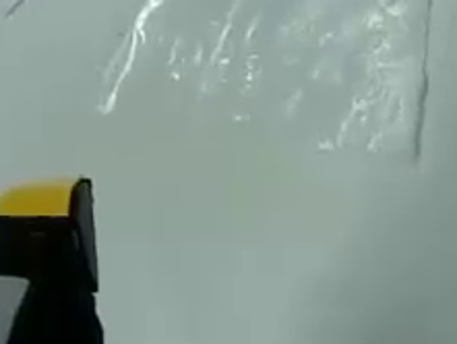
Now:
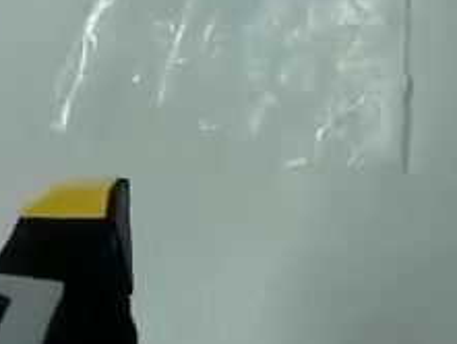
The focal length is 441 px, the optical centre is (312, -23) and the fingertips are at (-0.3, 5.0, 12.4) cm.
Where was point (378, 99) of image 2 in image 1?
[397, 95]
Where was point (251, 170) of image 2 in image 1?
[280, 159]
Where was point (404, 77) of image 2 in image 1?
[421, 77]
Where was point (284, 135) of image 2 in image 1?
[312, 125]
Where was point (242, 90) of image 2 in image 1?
[276, 85]
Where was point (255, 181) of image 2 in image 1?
[283, 170]
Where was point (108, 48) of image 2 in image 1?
[155, 46]
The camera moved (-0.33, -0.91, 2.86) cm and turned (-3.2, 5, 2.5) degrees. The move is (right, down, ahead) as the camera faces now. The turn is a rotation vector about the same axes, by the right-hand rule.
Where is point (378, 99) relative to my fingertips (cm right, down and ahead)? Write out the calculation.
Match in image 1: (397, 95)
Lens distortion: small
With the camera's turn undone = (397, 95) rotated by (3.2, -5, -2.5) degrees = (361, 65)
Shift in y = 65 − 99 = -34 px
Pixels from centre = 65 − (-23) = 88 px
Depth = (focal length × move down − pixels from centre × move ahead) / shift = (441 × (-0.91) − 88 × 2.86) / (-34) = (-401.31 − 251.68) / (-34) = -652.99 / (-34) = 19.2 cm
Right of the camera ≈ 3.0 cm
Down from the camera ≈ 5.5 cm
Offset = (right, down, depth) − fingertips = (3.0, 5.5, 19.2) − (-0.3, 5.0, 12.4) = (3.3, 0.5, 6.8) cm
Would closing now pinch that exact spot? no
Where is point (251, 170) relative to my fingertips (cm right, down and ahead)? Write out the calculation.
Match in image 1: (280, 159)
Lens distortion: too large to triangulate
Depth ≈ 19.1 cm
Right of the camera ≈ -2.9 cm
Down from the camera ≈ 9.0 cm
Offset = (right, down, depth) − fingertips = (-2.9, 9.0, 19.1) − (-0.3, 5.0, 12.4) = (-2.6, 4.0, 6.7) cm
Would closing now pinch that exact spot? no
